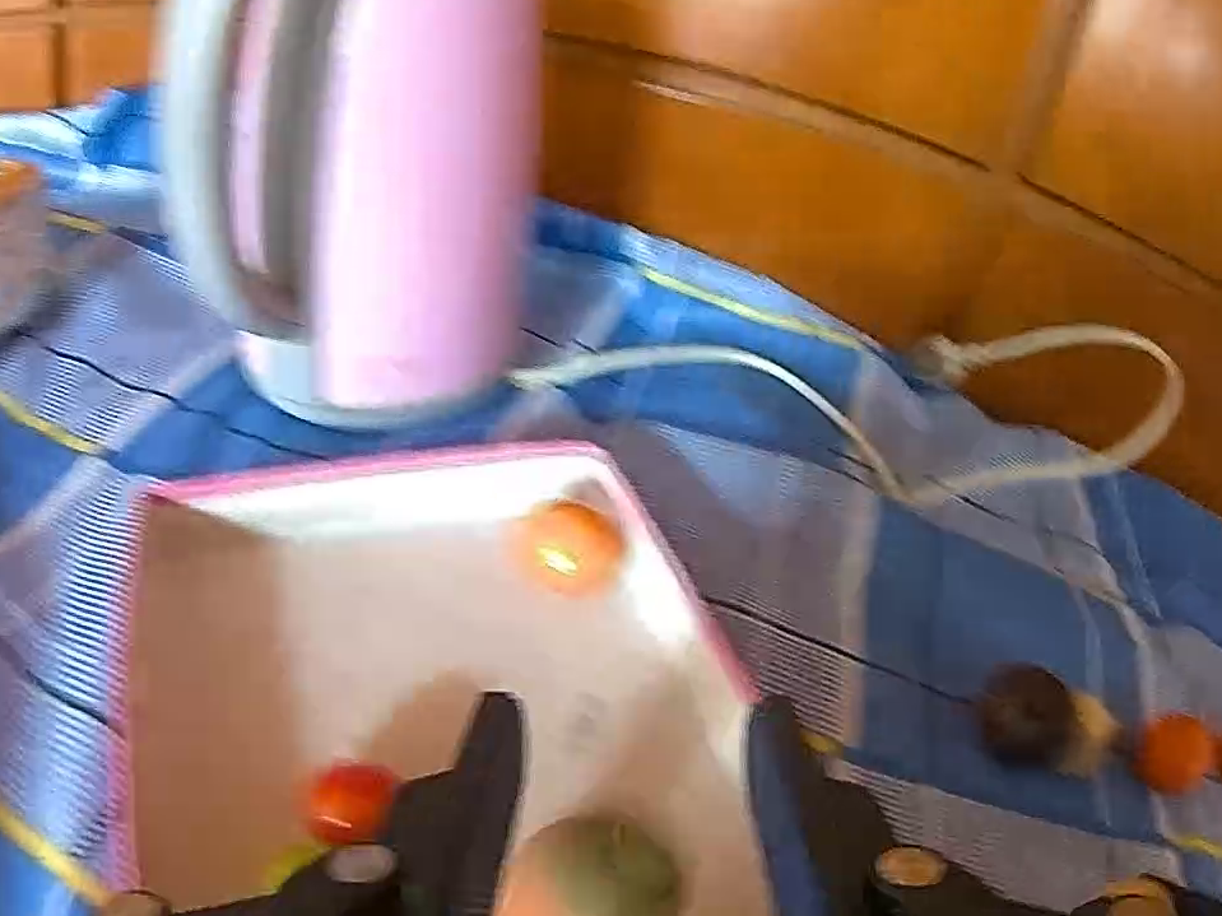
Could you estimate the x, y, z coordinates of the pink kettle relative to the camera? I'd like them in mm, and the axes are x right, y down, z forward.
(-92, -136, 259)
